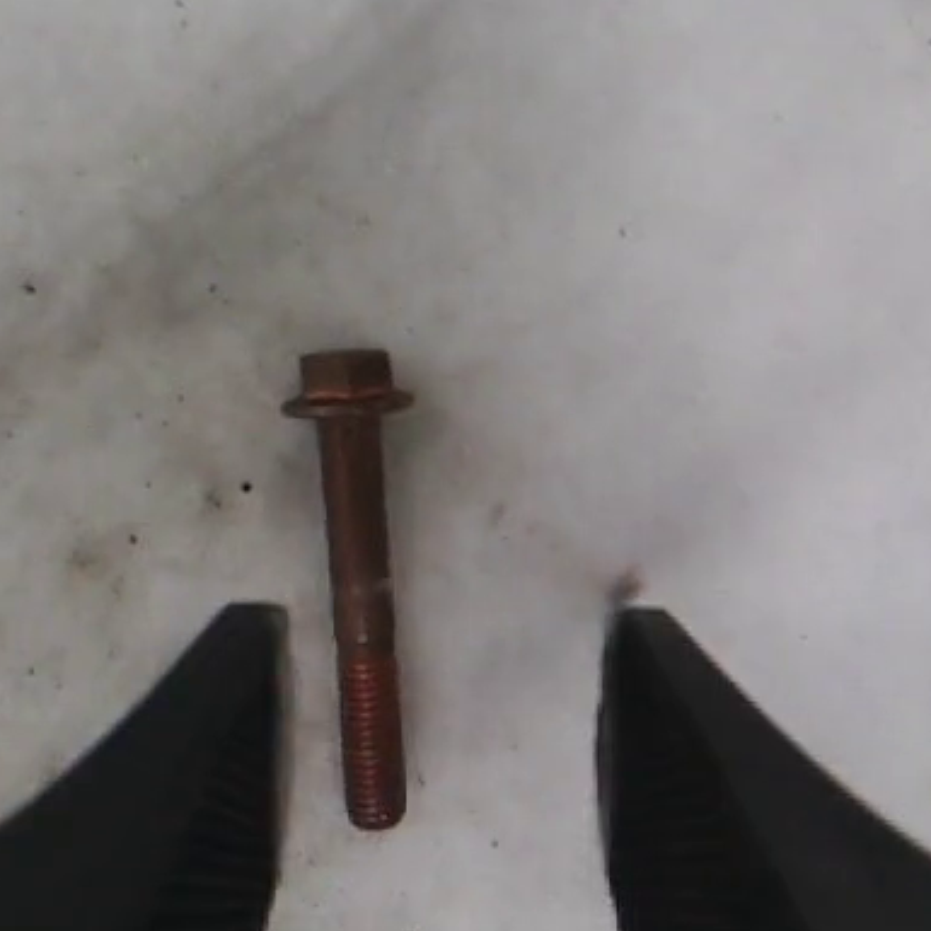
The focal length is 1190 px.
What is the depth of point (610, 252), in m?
0.193
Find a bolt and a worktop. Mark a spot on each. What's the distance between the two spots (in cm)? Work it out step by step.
Bolt: at (349, 583), depth ≈ 17.3 cm
Worktop: at (857, 163), depth ≈ 20.3 cm
Gap across the image ≈ 10.7 cm
Depth gap = 20.3 − 17.3 = 3.0 cm
Straight-line distance = √(gap across the image² + depth gap²) = √(10.7² + 3.0²) = 11.1 cm
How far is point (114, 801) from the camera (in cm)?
7.9
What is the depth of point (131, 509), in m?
0.175
